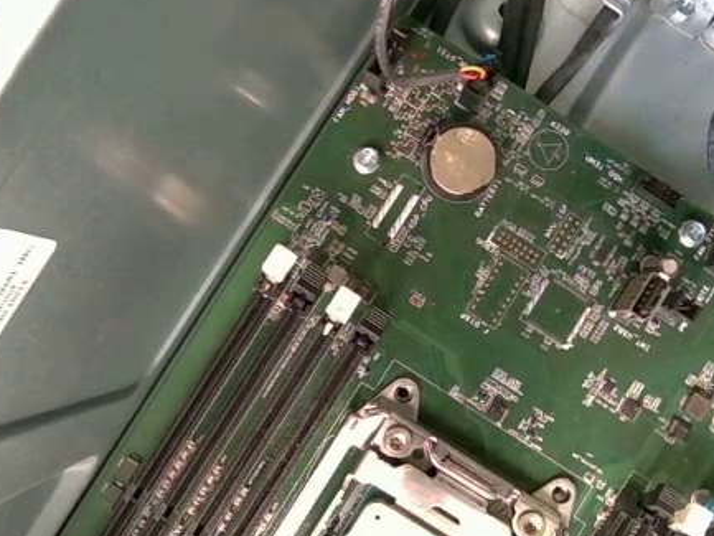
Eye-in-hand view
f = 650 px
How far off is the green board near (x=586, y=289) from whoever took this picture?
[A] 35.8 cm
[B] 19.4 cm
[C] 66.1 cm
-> B
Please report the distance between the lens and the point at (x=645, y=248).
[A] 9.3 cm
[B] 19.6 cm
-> B
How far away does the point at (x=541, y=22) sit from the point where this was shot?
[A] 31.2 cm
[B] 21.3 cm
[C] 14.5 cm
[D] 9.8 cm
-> B
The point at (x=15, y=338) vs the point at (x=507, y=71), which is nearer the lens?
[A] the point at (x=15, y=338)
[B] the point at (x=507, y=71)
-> A
